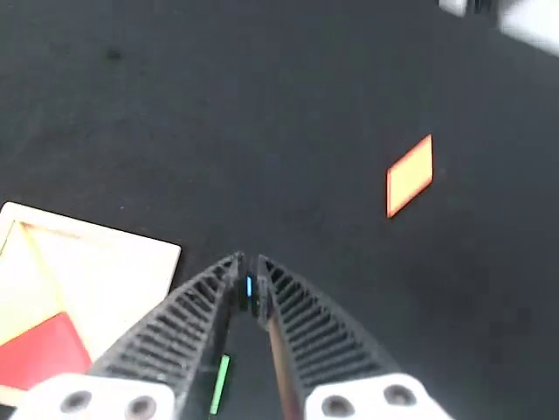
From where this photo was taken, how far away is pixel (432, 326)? 29.1 cm
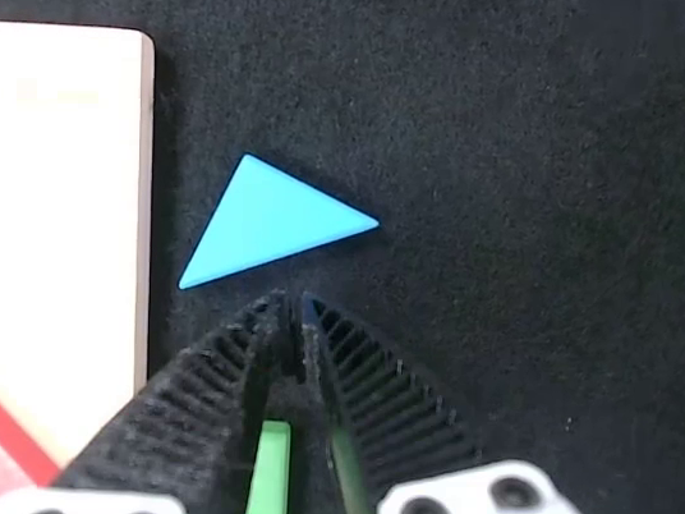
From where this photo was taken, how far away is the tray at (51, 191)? 13.8 cm
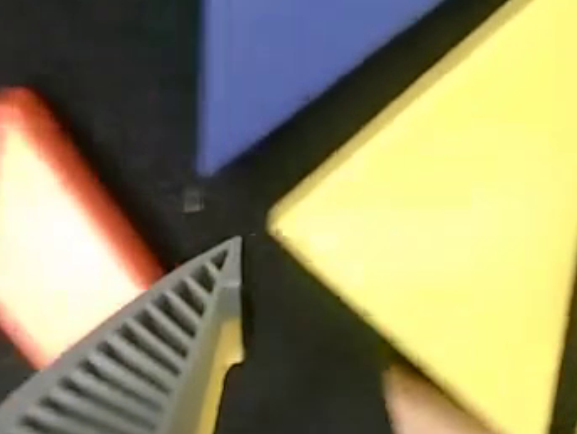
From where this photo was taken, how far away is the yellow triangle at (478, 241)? 12.2 cm
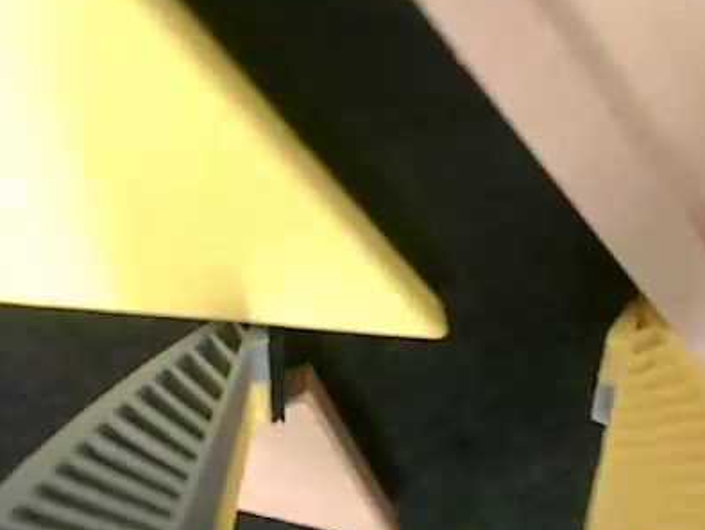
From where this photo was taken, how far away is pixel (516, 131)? 10.8 cm
